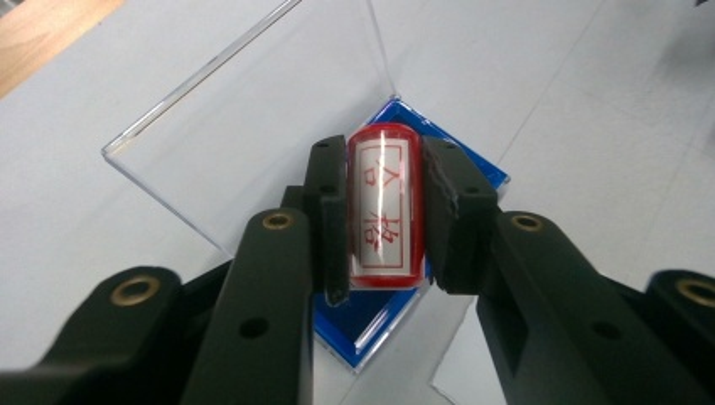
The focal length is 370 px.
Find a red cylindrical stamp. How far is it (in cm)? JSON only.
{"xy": [385, 145], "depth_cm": 10.6}
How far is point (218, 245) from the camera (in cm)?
20.9
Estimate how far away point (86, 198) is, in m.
0.222
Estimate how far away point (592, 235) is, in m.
0.210
